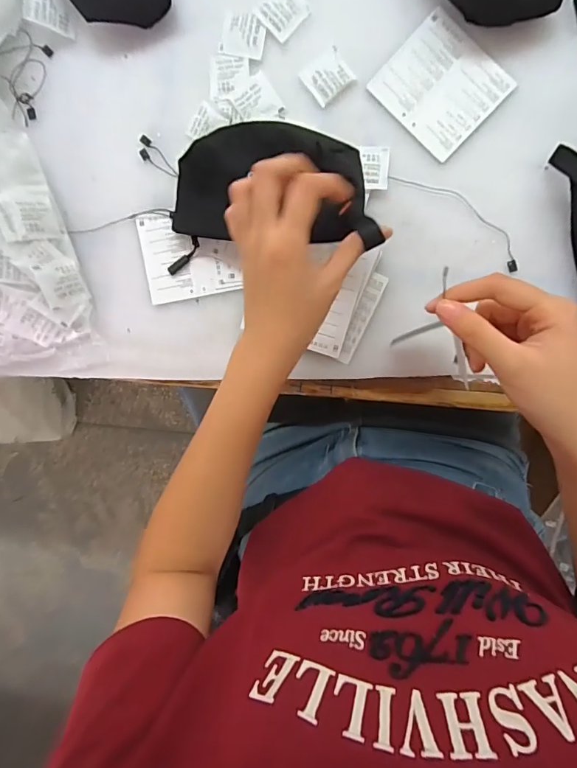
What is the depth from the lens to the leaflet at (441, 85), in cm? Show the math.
Opposite edges: (402, 45), (481, 125)
True size parallel to the image plane ≈ 10.2 cm
Apparent size = √((481 - 402)² + (125 - 45)²) = 112 px
Focal length ≈ 440 px
Distance = focal length × true size / apparent size = 440 × 10.2 / 112 = 40.1 cm
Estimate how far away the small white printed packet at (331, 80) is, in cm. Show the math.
Opposite edges: (307, 91), (345, 62)
True size parallel to the image plane ≈ 4.5 cm
Apparent size = √((345 - 307)² + (91 - 62)²) = 48 px
Distance = focal length × true size / apparent size = 440 × 4.5 / 48 = 41.2 cm
